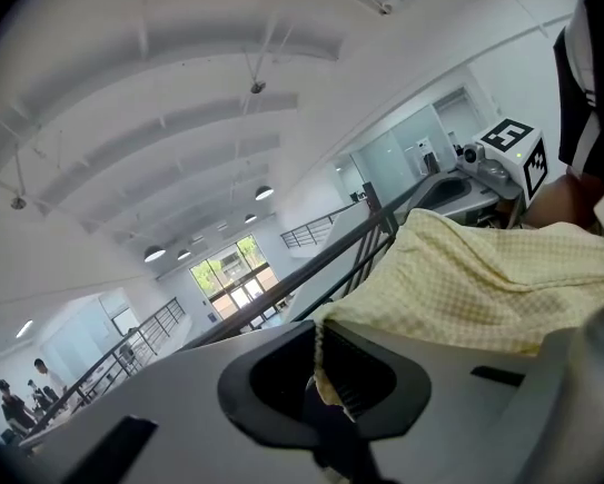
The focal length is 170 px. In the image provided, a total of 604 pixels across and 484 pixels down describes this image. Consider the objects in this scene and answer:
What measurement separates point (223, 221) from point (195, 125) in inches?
179.05

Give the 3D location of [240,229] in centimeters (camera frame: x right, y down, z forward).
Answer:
(-262.3, -51.5, 701.3)

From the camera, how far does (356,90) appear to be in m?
2.37

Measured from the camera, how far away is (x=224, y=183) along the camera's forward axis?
5.23m

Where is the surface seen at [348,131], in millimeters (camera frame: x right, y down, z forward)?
(950, -2327, 3048)

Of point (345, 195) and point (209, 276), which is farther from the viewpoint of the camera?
point (209, 276)

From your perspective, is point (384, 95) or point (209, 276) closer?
point (384, 95)

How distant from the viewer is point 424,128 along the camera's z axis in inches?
120.64

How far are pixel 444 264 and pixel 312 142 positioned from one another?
4775 millimetres

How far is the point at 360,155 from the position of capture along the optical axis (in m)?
4.94

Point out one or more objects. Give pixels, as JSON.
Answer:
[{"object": "checked cloth", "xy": [484, 275]}]

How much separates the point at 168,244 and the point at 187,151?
15.061 feet

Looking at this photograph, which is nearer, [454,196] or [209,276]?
[454,196]

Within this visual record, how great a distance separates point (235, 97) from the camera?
248.8 centimetres

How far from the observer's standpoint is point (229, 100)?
2.50m

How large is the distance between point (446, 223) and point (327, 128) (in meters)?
4.25

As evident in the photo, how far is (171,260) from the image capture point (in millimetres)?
6236

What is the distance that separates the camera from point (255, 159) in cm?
499.3
